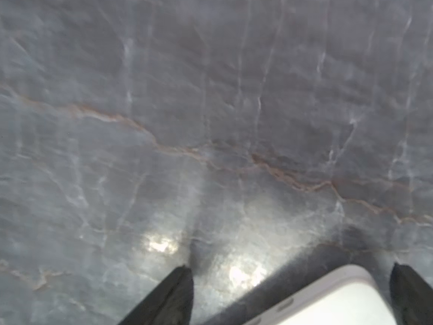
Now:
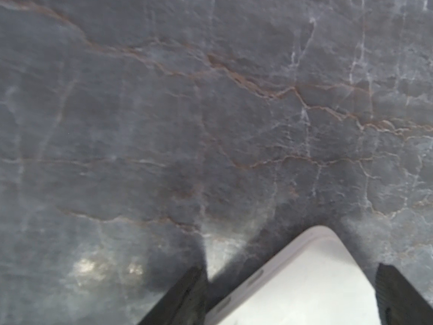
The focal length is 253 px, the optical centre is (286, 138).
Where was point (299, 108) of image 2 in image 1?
[334, 200]
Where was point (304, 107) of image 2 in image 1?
[339, 200]
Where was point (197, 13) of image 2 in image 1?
[244, 119]
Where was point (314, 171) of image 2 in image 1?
[346, 258]
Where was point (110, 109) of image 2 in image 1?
[170, 195]
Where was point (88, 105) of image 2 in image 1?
[154, 192]
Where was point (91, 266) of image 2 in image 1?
hidden
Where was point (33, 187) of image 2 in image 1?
[112, 250]
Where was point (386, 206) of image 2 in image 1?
hidden
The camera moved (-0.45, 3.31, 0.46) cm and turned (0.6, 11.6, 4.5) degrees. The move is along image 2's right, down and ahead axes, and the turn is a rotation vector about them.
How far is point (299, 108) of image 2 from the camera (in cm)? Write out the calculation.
In image 1: (334, 200)
Lens distortion: small
With the camera's turn undone = (334, 200) rotated by (-0.6, -11.6, -4.5) degrees = (287, 200)
Disparity in y = 200 − 108 = 92 px
Pixels from centre = 200 − 138 = 62 px
Depth = (focal length × move down − pixels from centre × move ahead) / disparity = (253 × 3.31 − 62 × 0.46) / 92 = (837.43 − 28.52) / 92 = 808.91 / 92 = 8.8 cm
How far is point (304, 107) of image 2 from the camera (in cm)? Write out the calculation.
In image 1: (339, 200)
Lens distortion: small
With the camera's turn undone = (339, 200) rotated by (-0.6, -11.6, -4.5) degrees = (292, 199)
Disparity in y = 199 − 107 = 92 px
Pixels from centre = 199 − 138 = 61 px
Depth = (focal length × move down − pixels from centre × move ahead) / disparity = (253 × 3.31 − 61 × 0.46) / 92 = (837.43 − 28.06) / 92 = 809.37 / 92 = 8.8 cm
